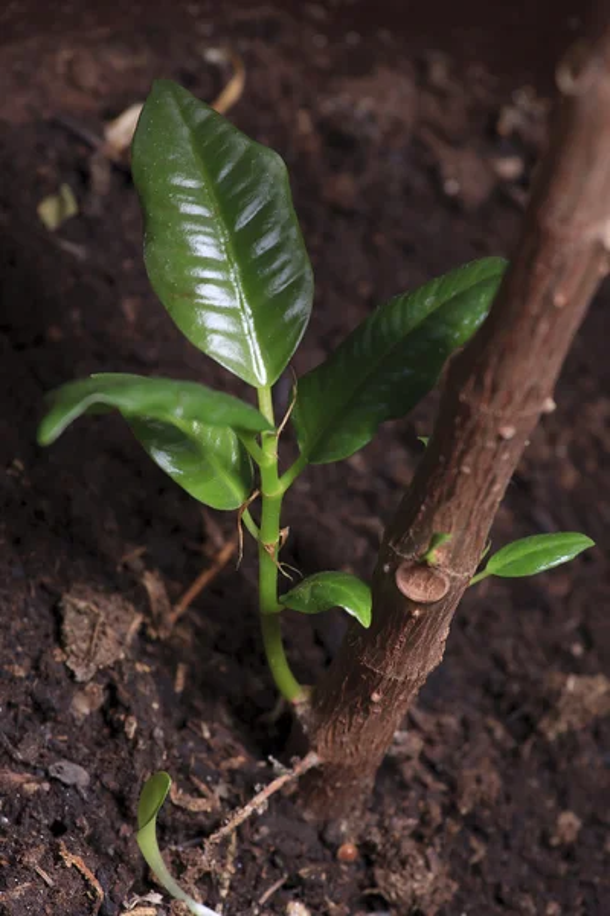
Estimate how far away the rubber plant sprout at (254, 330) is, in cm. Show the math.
Opposite edges: (468, 262), (296, 709)
True span ≈ 10.4 cm
Span in the image = √((468 − 296)² + (709 − 262)²) = 479 px
Focal length ≈ 2740 px
Distance from the camera = focal length × true span ÷ span in the image = 2740 × 10.4 ÷ 479 = 59.5 cm
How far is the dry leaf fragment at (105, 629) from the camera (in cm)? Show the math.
Opposite edges: (86, 587), (86, 682)
True span ≈ 2.2 cm
Span in the image = 682 − 587 = 95 px
Distance from the camera = focal length × true span ÷ span in the image = 2740 × 2.2 ÷ 95 = 63.5 cm
